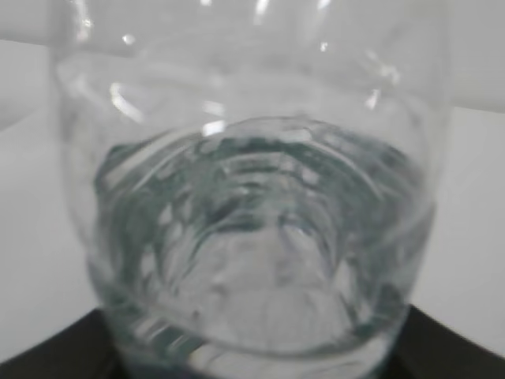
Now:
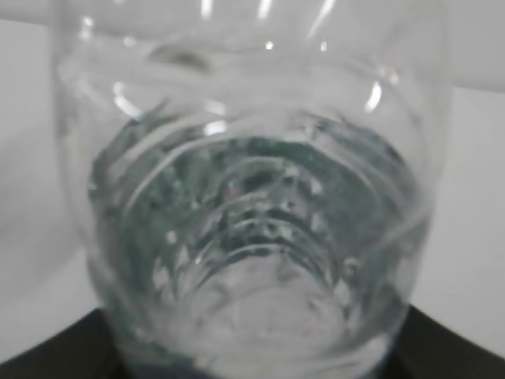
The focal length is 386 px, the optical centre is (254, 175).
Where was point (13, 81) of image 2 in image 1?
[1, 97]
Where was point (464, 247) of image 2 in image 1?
[485, 288]
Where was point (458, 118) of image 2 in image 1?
[473, 137]
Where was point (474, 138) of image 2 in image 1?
[491, 160]
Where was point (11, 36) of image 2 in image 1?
[4, 50]
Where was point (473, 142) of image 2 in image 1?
[490, 165]
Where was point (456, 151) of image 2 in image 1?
[472, 175]
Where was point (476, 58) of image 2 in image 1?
[490, 73]
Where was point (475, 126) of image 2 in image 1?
[491, 147]
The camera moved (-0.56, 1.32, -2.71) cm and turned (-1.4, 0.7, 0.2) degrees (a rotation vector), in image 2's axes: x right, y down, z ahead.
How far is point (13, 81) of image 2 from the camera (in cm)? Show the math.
Match in image 1: (1, 97)
Lens distortion: small
Corrected for the turn = (1, 97) rotated by (1.4, -0.7, -0.2) degrees = (-7, 87)
Disparity in x = -7 - 13 = -20 px
Pixels from centre = -7 - 254 = -261 px
Depth = (focal length · move right - pixels from centre · move ahead) / disparity = (386 · (-0.56) - (-261) · (-2.71)) / (-20) = (-216.16 - 707.31) / (-20) = -923.47 / (-20) = 46.2 cm
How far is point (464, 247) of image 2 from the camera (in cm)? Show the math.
Match in image 1: (485, 288)
Lens distortion: small
Corrected for the turn = (485, 288) rotated by (1.4, -0.7, -0.2) degrees = (477, 276)
Disparity in y = 276 - 247 = 29 px
Pixels from centre = 276 - 175 = 101 px
Depth = (focal length · move down - pixels from centre · move ahead) / disparity = (386 · 1.32 - 101 · (-2.71)) / 29 = (509.52 - (-273.71)) / 29 = 783.23 / 29 = 27.0 cm
